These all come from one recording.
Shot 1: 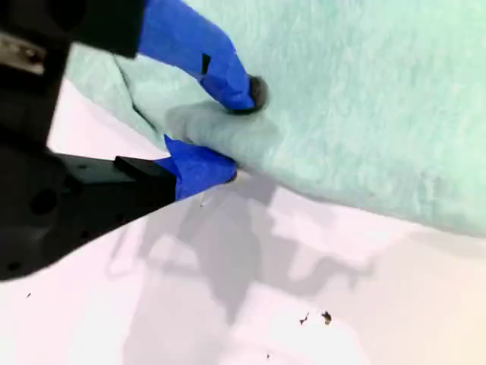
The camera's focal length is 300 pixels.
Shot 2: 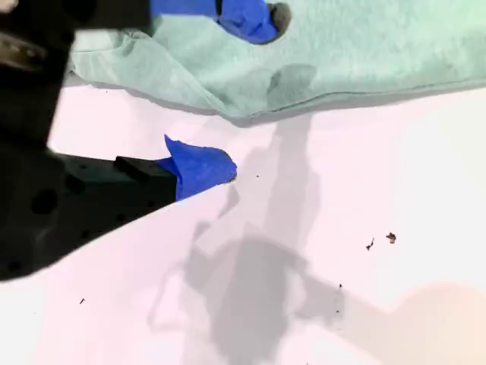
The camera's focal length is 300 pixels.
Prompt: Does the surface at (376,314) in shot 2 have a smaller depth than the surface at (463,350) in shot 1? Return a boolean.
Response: false

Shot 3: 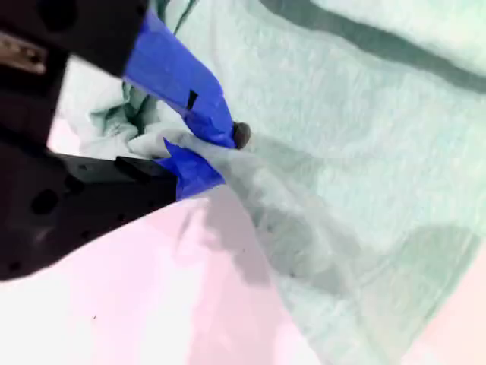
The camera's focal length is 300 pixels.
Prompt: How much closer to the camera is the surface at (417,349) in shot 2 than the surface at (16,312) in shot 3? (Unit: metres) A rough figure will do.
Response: 0.19

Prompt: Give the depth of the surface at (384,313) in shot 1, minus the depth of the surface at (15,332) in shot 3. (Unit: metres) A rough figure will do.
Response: -0.21

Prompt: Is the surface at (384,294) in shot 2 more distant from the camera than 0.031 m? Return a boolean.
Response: true

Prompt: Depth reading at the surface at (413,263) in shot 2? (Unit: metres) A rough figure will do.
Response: 0.07

